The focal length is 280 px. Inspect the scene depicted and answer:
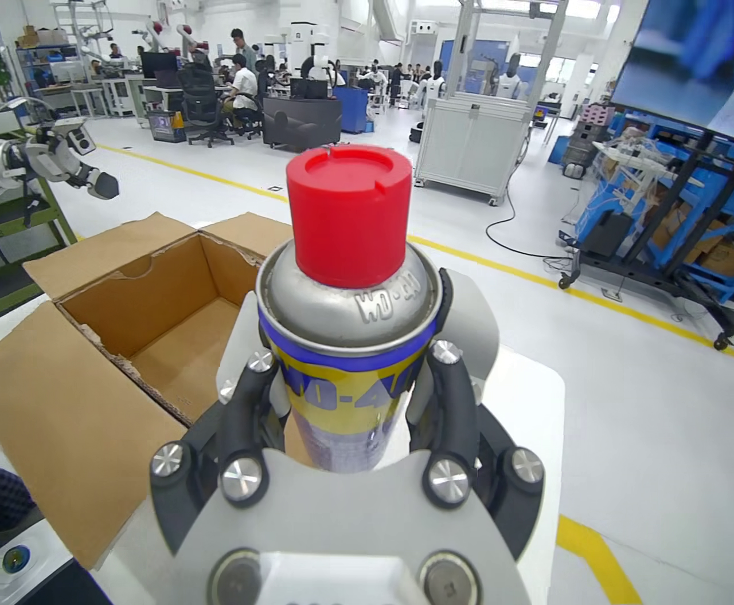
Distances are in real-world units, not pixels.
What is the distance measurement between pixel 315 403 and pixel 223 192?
2.873 metres

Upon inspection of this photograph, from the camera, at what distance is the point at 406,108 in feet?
20.089

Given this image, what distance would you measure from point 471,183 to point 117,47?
5.979m

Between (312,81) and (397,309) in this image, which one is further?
(312,81)

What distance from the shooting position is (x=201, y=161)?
10.337 feet

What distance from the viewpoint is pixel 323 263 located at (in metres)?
0.073

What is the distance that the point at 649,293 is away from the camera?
1.801 m

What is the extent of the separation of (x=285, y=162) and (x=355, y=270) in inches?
146.73

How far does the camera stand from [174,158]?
10.502 feet

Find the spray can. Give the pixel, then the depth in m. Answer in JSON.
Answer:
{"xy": [349, 241], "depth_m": 0.068}

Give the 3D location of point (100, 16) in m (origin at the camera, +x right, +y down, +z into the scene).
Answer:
(-4.182, -4.575, 3.879)

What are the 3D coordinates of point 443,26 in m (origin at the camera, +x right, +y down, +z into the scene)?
(1.687, -5.055, 4.815)

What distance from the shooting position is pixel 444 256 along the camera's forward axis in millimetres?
1942

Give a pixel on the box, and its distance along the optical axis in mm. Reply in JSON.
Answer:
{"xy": [69, 366], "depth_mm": 269}

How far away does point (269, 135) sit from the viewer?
375.3 cm

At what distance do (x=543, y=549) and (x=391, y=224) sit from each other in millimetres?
452

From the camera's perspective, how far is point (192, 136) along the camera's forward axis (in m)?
3.895

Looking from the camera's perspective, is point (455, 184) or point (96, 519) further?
point (455, 184)

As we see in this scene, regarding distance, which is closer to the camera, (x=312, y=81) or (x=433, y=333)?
(x=433, y=333)
